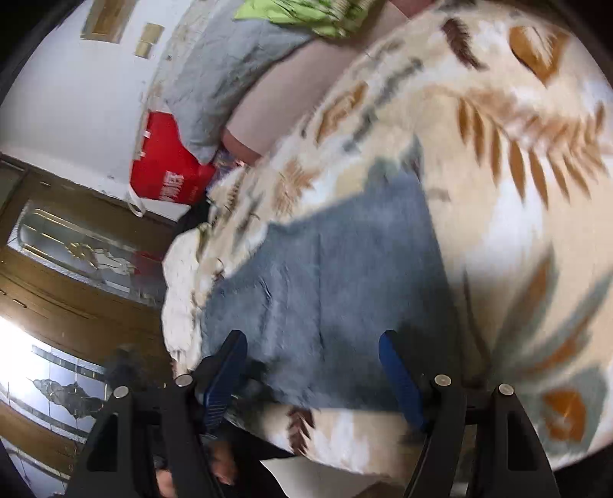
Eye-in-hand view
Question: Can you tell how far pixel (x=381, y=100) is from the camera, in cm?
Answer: about 25.3 cm

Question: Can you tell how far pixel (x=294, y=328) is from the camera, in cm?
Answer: about 22.4 cm

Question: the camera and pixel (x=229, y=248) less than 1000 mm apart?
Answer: yes

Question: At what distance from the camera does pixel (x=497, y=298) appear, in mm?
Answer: about 105 mm

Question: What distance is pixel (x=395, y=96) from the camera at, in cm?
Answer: about 22.7 cm

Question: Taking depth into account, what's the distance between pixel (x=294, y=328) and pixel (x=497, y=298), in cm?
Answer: about 17.7 cm

